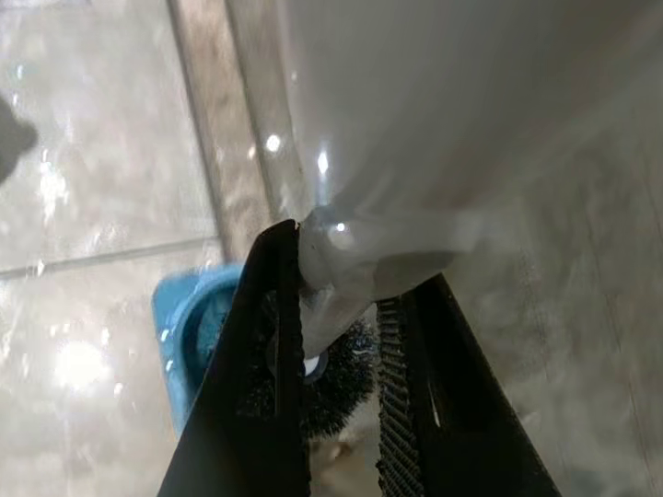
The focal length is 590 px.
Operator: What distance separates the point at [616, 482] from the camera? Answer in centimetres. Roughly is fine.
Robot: approx. 60 centimetres
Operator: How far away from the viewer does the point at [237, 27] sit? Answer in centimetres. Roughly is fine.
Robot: approx. 52 centimetres
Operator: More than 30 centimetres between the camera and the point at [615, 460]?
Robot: yes
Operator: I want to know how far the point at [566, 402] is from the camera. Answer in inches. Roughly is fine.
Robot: approx. 23 inches
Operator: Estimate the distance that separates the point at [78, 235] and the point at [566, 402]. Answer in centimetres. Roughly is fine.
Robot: approx. 48 centimetres
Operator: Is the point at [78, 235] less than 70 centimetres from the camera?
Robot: yes
